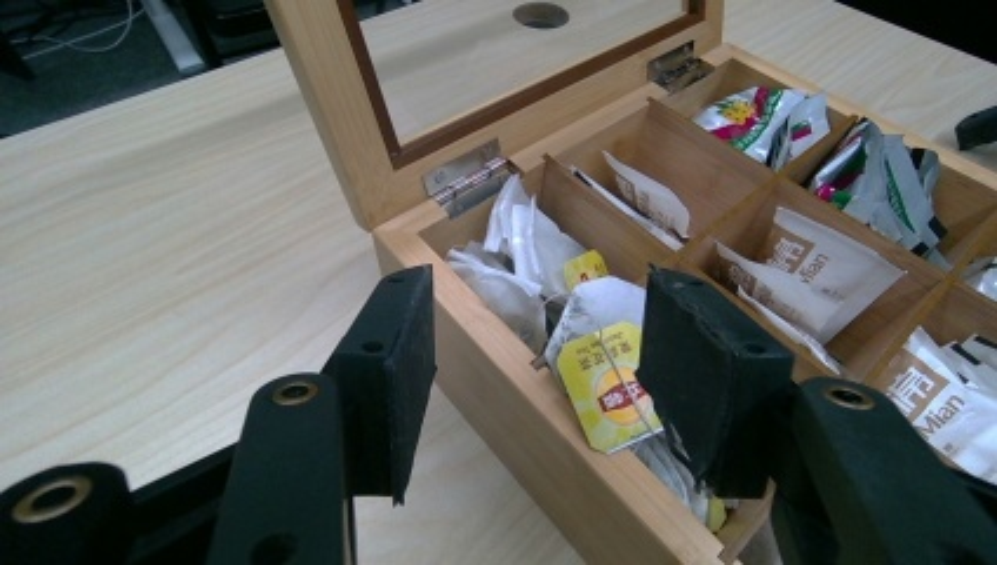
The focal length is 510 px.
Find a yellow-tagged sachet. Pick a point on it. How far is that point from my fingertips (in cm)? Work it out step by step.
Where the fingertips would meet: pixel (542, 316), depth ≈ 11.4 cm
Yellow-tagged sachet: pixel (600, 356), depth ≈ 14.9 cm
Forward = object depth − fingertip depth = 14.9 − 11.4 = 3.5 cm
Right of the fingertips ≈ 2.0 cm
Down from the fingertips ≈ 1.4 cm
Total distance = √(forward² + right² + down²) = √(3.5² + 2.0² + 1.4²) = 4.3 cm
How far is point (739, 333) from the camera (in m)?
0.078
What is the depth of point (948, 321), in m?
0.187
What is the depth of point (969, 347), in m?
0.185
